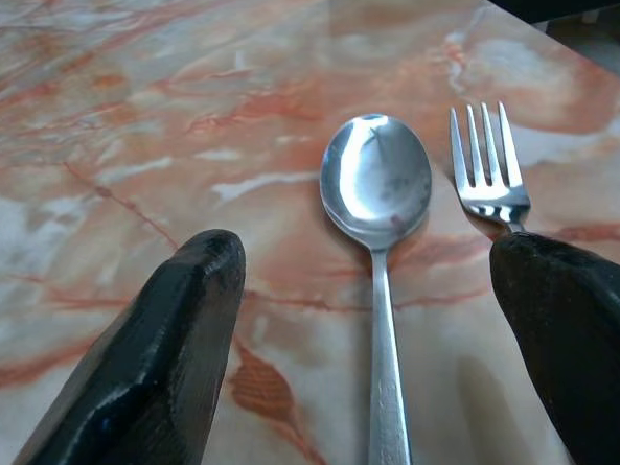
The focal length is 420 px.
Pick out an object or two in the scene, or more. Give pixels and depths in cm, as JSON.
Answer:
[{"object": "spoon", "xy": [377, 182], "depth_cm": 15.4}]

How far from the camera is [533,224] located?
15.0 centimetres

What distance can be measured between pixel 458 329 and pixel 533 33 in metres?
0.212

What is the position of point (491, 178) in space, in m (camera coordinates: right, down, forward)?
(0.071, -0.021, 0.165)

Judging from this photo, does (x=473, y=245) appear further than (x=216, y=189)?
No

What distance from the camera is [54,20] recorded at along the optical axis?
418mm

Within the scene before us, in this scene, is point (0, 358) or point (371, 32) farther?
point (371, 32)

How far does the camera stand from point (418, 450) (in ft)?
0.346

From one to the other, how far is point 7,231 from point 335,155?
0.503 feet

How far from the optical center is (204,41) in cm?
31.7

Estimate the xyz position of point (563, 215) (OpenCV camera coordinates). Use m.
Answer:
(0.090, -0.006, 0.151)

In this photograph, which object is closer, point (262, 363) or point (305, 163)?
point (262, 363)

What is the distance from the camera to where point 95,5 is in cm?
43.3

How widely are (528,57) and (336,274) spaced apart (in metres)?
0.179

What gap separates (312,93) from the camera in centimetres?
23.7

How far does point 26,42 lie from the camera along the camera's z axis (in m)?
0.380

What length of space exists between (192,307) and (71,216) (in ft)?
0.508

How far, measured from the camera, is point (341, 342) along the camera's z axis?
0.129m
